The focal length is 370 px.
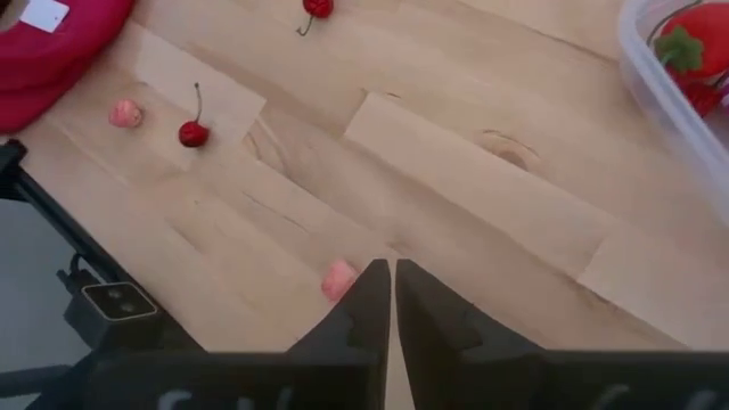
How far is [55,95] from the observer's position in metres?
0.387

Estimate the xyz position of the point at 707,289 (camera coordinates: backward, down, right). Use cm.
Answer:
(-20.4, 4.6, 19.4)

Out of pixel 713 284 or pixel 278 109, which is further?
pixel 278 109

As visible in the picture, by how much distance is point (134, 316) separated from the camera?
277 millimetres

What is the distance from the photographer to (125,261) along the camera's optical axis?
33.2 centimetres

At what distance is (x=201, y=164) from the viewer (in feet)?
1.067

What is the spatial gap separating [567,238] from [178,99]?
1.132 feet

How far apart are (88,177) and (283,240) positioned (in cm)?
23.1

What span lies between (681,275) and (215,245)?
31.9cm

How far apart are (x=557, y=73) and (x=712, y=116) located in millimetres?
89

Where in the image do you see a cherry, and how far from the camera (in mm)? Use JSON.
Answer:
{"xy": [194, 132], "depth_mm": 314}

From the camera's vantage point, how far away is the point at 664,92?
0.186 meters

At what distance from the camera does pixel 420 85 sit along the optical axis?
277mm

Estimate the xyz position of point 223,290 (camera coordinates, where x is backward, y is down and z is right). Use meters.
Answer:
(-0.296, 0.067, -0.110)

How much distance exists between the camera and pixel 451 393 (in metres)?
0.061

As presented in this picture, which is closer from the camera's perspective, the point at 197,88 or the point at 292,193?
the point at 292,193

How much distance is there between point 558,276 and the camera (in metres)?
0.228

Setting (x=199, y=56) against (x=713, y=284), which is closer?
(x=713, y=284)
